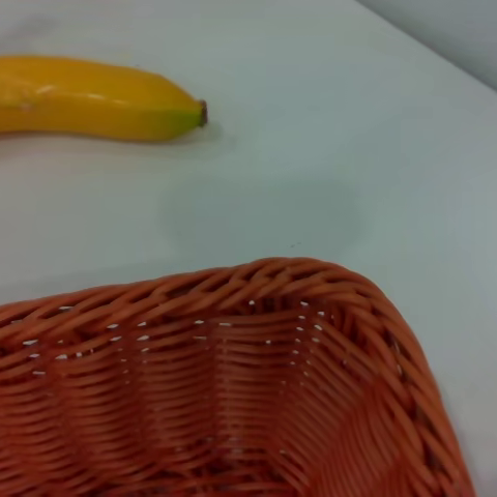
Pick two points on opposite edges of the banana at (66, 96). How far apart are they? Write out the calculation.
True span: about 3.3 cm
Opposite edges: (64, 58), (68, 132)
Span in pixels = sqrt((68 - 64)^2 + (132 - 58)^2) = 74 px
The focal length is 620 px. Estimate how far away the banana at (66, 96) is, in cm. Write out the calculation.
Depth = focal length * true span / span in pixels = 620 * 3.3 / 74 = 27.6 cm
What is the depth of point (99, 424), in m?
0.188
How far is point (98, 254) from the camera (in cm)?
28.4
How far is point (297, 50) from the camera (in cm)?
36.1
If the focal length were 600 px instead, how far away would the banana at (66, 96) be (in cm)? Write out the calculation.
Depth = focal length * true span / span in pixels = 600 * 3.3 / 74 = 26.8 cm
